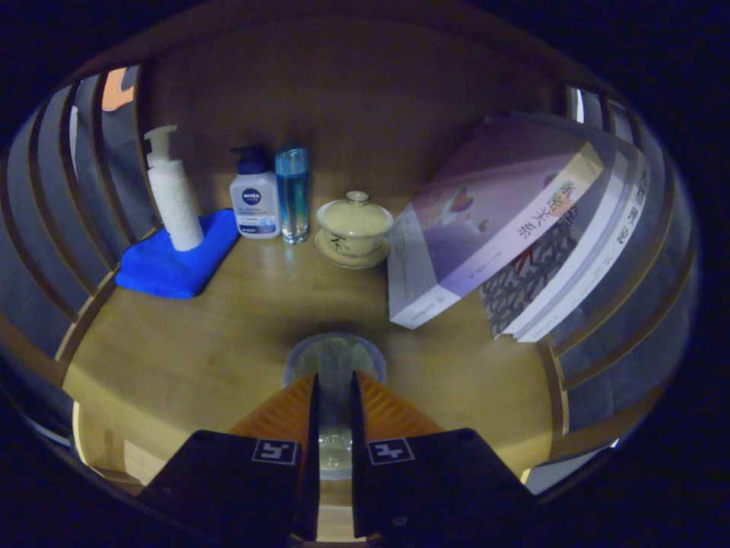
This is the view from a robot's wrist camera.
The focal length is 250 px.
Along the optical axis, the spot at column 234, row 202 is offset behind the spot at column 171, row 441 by 15.2 centimetres.
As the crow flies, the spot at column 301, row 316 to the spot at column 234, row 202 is 17.4 centimetres.
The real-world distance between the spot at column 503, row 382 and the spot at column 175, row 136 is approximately 49.3 centimetres.
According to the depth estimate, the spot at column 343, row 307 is 23.8 centimetres from the camera.
